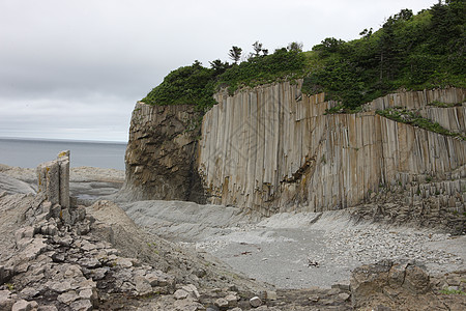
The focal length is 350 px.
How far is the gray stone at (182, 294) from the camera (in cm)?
726.6
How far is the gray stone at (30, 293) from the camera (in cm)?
626.2
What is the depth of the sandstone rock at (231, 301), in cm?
748.2
